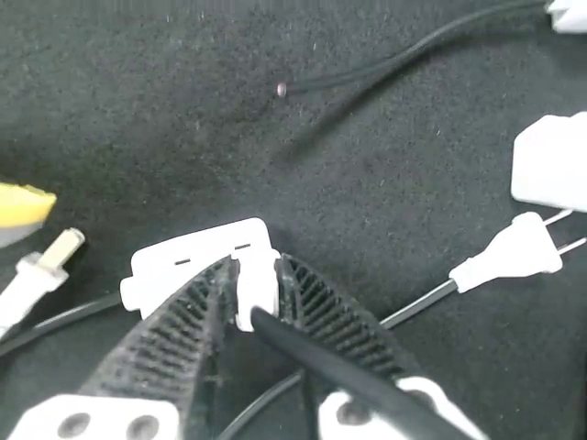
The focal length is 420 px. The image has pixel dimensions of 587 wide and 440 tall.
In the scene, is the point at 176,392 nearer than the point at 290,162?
Yes

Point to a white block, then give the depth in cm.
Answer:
(550, 165), 15.9 cm

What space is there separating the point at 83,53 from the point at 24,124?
3.7 centimetres

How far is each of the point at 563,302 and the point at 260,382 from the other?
0.12 metres

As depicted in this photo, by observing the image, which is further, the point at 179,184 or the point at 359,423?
the point at 179,184

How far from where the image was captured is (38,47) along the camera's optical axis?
171 millimetres

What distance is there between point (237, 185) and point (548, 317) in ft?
0.44

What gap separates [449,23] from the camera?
181 millimetres

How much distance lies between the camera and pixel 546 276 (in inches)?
6.64

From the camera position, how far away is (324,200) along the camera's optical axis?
16.8 cm

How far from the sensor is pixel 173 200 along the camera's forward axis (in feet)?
0.54

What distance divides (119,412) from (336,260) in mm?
105

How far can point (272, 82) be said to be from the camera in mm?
173

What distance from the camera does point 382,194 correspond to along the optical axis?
0.17m

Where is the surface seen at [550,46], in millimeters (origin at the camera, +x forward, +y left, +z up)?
(183, -115, 74)

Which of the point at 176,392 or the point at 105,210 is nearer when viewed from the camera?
the point at 176,392

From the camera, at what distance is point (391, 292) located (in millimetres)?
164

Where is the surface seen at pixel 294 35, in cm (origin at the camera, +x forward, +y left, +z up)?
(17.7, -0.3, 7.6)

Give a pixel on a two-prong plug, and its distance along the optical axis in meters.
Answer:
[509,256], 0.161 meters

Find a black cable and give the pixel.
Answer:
[303, 344]

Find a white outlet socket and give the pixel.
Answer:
[183,270]
